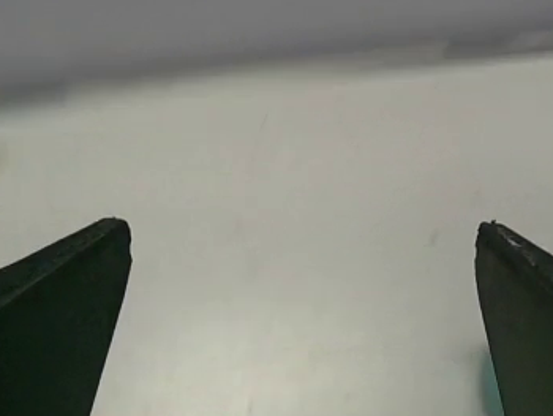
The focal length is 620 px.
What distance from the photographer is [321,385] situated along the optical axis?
0.592m

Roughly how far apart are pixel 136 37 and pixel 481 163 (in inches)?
16.09

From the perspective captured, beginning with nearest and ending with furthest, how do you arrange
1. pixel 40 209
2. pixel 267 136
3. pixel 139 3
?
pixel 139 3 < pixel 40 209 < pixel 267 136

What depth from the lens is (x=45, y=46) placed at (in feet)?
2.130

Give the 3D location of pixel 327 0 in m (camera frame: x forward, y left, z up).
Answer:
(0.663, -0.056, 0.226)

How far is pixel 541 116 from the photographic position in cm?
73.2

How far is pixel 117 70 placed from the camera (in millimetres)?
706

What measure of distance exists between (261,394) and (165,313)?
4.75 inches

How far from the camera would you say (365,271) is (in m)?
0.641

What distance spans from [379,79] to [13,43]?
409 millimetres

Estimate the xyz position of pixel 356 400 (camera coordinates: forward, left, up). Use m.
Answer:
(0.587, -0.075, -0.179)

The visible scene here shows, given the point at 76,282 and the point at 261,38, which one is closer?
the point at 76,282

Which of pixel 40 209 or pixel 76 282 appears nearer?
pixel 76 282

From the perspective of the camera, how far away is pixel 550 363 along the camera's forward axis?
0.098m

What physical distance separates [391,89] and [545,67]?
0.212 metres

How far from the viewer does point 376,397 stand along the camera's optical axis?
1.928ft

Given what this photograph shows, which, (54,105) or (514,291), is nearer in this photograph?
(514,291)

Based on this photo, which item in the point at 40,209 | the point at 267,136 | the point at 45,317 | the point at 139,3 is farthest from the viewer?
the point at 267,136

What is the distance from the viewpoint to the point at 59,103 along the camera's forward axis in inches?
28.23

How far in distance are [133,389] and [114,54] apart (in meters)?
0.349

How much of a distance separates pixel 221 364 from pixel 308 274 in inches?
4.81

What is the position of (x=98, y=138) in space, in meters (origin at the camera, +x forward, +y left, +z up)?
(0.699, 0.196, 0.078)

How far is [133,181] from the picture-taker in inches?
26.68
